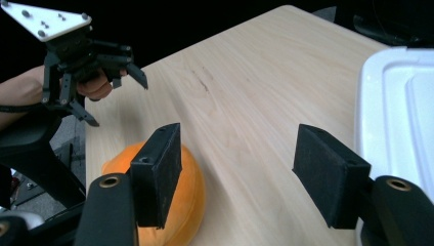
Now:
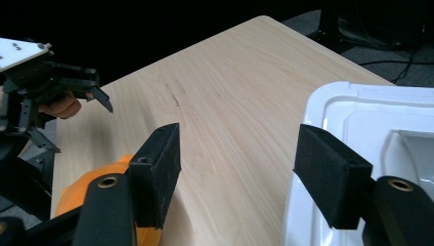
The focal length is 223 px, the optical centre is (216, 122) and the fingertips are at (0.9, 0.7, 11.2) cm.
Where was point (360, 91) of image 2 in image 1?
[420, 56]
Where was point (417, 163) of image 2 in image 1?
out of view
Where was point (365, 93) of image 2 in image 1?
[427, 58]
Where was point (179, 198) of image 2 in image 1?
[216, 176]
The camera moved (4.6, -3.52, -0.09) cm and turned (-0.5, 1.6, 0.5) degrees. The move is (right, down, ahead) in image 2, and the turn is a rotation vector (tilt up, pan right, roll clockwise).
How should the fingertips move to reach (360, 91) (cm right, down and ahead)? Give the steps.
In image 1: (420, 56)
Lens distortion: small
Without the rotation = (420, 56) rotated by (0.5, -1.6, -0.5) degrees = (409, 54)
Parallax in x = 409 - 360 = 49 px
Pixels from centre = 409 - 216 = 193 px
Depth = (focal length · move right - pixels from centre · move ahead) / parallax = (223 · 4.6 - 193 · (-0.09)) / 49 = (1025.8 - (-17.37)) / 49 = 1043.17 / 49 = 21.3 cm
Right of the camera = (x - centre x) · depth / focal length = (360 - 216) · 21.3 / 223 = 13.8 cm
Down from the camera = (y - centre y) · depth / focal length = (91 - 122) · 21.3 / 223 = -3.0 cm
Offset = (right, down, depth) - fingertips = (13.8, -3.0, 21.3) - (0.9, 0.7, 11.2) = (12.9, -3.7, 10.1) cm
Between the fingers? no
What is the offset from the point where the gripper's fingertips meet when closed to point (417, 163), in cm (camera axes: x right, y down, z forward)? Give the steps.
In image 1: out of view, so can't triangulate
Depth ≈ 15.0 cm
Right of the camera = (x - centre x) · depth / focal length = (417 - 216) · 15.0 / 223 = 13.5 cm
Down from the camera = (y - centre y) · depth / focal length = (163 - 122) · 15.0 / 223 = 2.8 cm
Offset = (right, down, depth) - fingertips = (13.5, 2.8, 15.0) - (0.9, 0.7, 11.2) = (12.6, 2.1, 3.8) cm
Between the fingers? no
